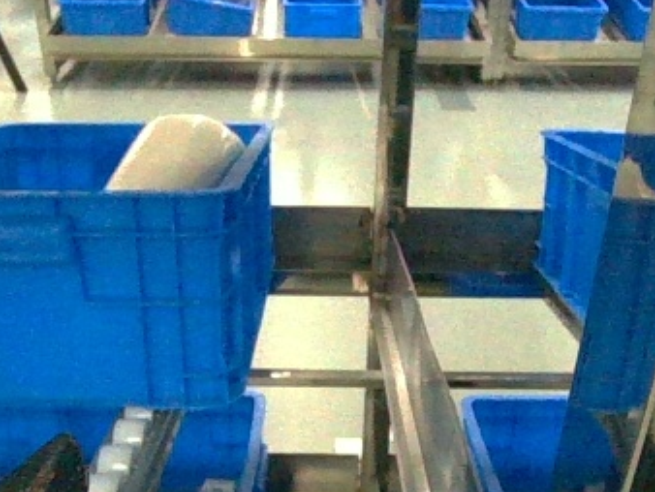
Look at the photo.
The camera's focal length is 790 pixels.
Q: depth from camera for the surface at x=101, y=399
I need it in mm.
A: 566 millimetres
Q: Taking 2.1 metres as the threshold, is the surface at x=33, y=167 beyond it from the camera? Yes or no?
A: no
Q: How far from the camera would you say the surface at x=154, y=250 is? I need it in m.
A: 0.535 metres
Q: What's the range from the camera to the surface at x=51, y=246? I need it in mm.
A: 527 millimetres
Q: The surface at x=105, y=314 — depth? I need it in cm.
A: 54.6 centimetres
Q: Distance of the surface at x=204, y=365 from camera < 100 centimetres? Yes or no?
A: yes
